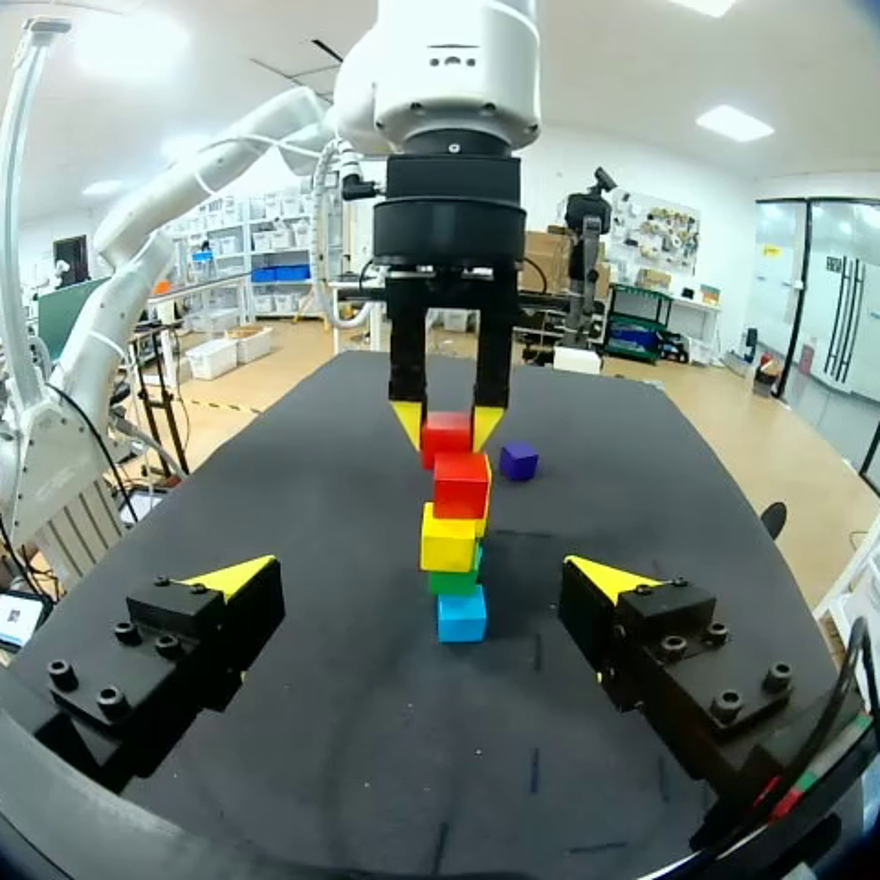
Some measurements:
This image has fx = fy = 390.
Prompt: How far does the camera sit from the yellow cube at (446, 539)?
1) 557 millimeters
2) 211 millimeters
3) 905 millimeters
4) 343 millimeters
Response: 2) 211 millimeters

Prompt: Give your best guess for how wide the red cube at (462, 472) is.
1) 29 millimeters
2) 19 millimeters
Response: 1) 29 millimeters

Prompt: The yellow cube at (446, 539) and the red cube at (462, 472): distance?
1) 39 millimeters
2) 22 millimeters
Response: 1) 39 millimeters

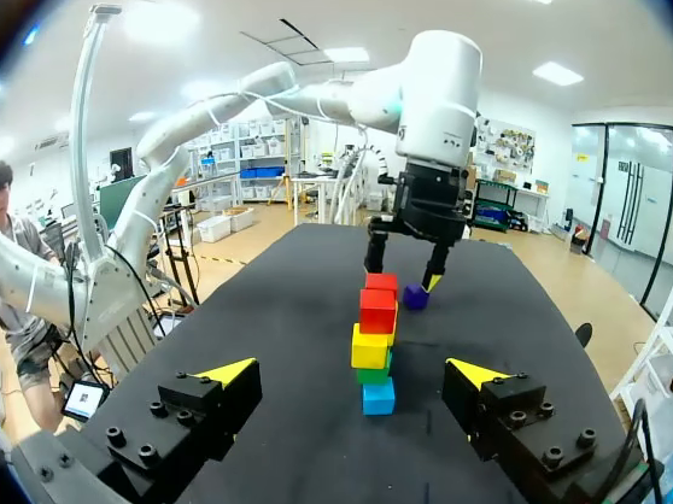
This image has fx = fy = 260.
Prompt: How far does the camera sit from the yellow cube at (368, 347)?
1) 127 millimeters
2) 211 millimeters
3) 76 millimeters
Response: 2) 211 millimeters

Prompt: The red cube at (375, 303) and the yellow cube at (368, 347): distance?
1) 4 millimeters
2) 39 millimeters
3) 18 millimeters
4) 9 millimeters
Response: 2) 39 millimeters

